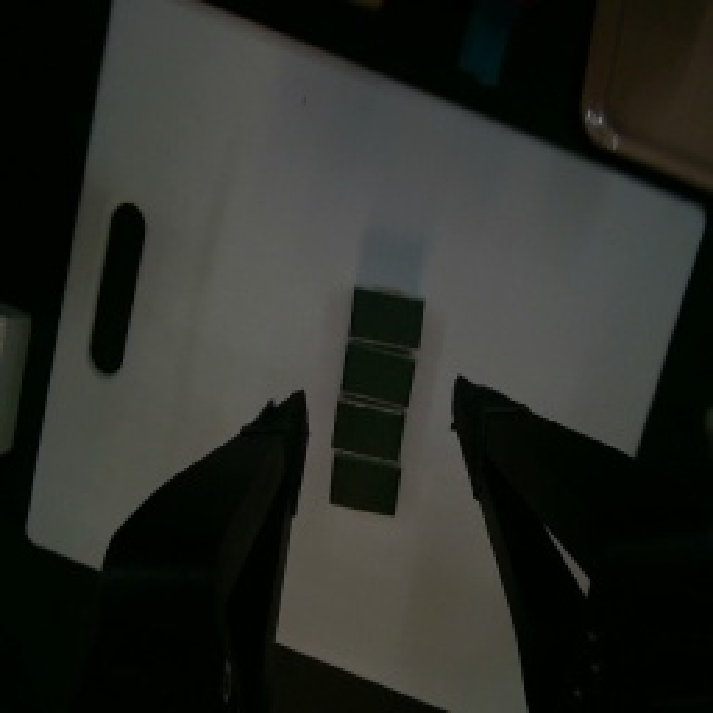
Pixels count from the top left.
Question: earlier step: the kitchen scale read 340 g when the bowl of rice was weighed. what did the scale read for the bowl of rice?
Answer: the scale read 340 g for the bowl of rice.

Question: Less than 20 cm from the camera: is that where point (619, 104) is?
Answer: no

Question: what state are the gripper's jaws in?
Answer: open, not holding anything

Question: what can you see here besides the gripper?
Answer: a white board with a handle slot, four dark green pieces, part of a brownish tray

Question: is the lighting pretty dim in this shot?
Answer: yes, the whole scene is quite dark.

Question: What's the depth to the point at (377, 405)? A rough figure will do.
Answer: about 26 cm

